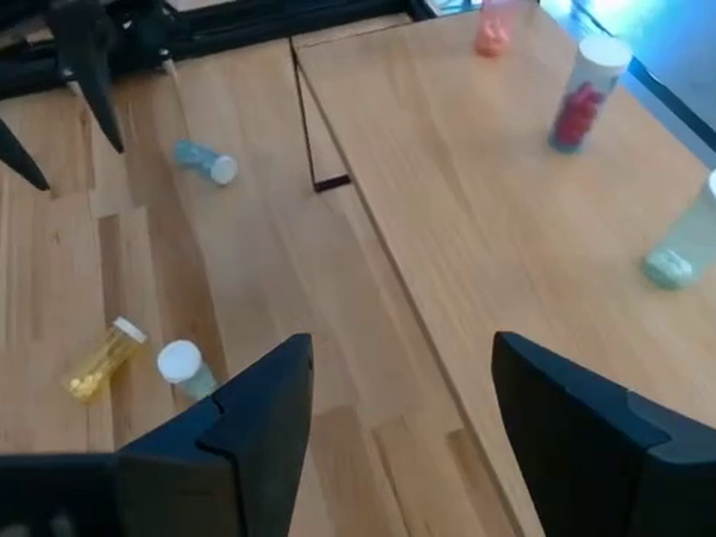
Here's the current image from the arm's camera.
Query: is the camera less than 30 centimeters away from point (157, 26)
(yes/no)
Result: no
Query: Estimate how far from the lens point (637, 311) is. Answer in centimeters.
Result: 22.9 centimeters, roughly.
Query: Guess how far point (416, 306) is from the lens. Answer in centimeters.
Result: Roughly 23.4 centimeters.
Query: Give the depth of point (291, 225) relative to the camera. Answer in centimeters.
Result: Maybe 44.4 centimeters.
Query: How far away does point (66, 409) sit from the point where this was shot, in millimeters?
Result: Somewhere near 357 millimeters.
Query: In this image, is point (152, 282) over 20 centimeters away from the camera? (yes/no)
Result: yes
